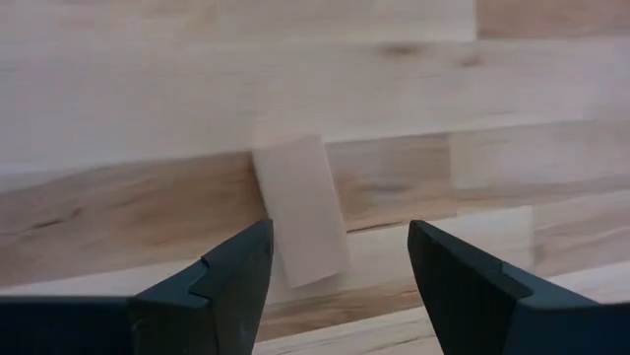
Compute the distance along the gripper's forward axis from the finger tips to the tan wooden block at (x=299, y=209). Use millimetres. 29 millimetres along the approach axis.
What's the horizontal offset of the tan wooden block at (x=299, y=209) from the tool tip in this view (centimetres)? 1.8 centimetres left.
